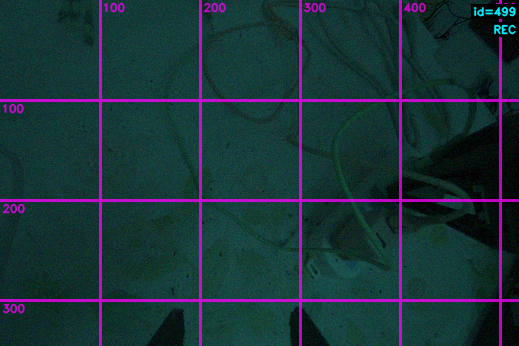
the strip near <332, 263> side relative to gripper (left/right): right
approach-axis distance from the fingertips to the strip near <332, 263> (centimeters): 11
